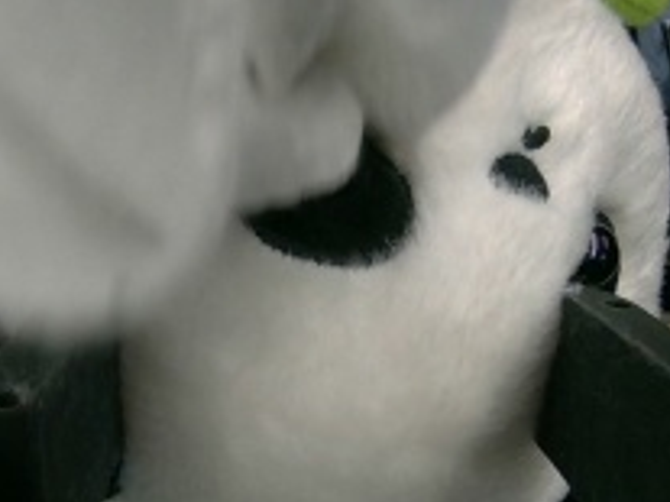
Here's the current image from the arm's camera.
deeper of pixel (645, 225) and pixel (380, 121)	pixel (645, 225)
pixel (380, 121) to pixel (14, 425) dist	5.5 centimeters
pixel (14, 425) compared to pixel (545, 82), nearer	pixel (14, 425)
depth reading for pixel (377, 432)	10.5 centimeters
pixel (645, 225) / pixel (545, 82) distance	2.9 centimeters
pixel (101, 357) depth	8.7 centimeters
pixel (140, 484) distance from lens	10.0 centimeters
